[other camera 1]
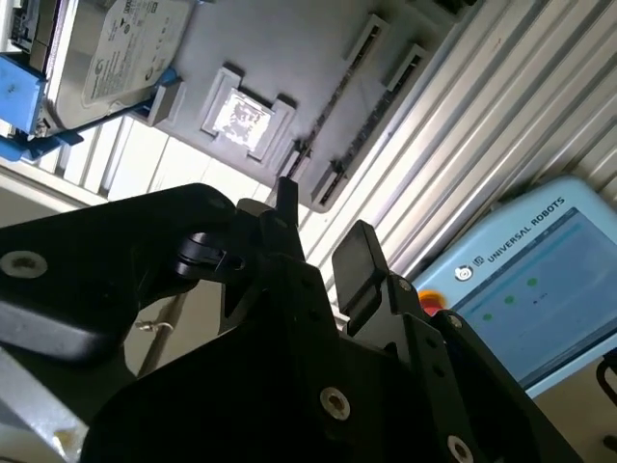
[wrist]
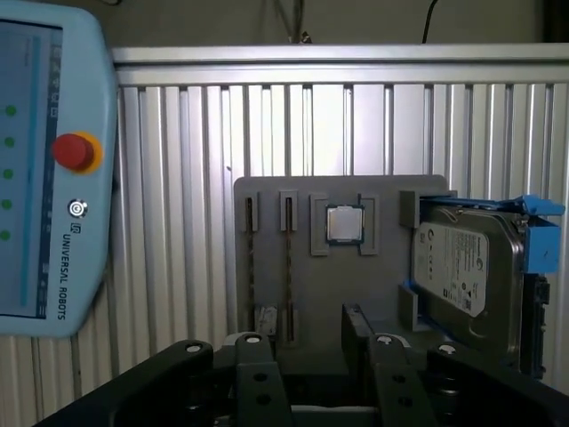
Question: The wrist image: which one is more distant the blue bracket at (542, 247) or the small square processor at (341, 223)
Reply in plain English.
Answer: Probably the small square processor.

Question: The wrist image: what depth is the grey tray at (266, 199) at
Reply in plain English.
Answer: Somewhere near 13.2 inches.

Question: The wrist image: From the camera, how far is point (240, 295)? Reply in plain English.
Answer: About 13.6 inches.

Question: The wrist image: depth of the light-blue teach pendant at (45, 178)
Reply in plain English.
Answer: It's roughly 12.3 inches from the lens.

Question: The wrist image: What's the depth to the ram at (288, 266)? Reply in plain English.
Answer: Roughly 13.4 inches.

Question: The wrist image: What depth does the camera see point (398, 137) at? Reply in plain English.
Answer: Roughly 13.5 inches.

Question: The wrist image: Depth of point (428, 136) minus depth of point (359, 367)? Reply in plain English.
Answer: Around 9.0 inches deeper.

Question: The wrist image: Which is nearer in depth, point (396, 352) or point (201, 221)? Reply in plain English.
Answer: That's point (396, 352).

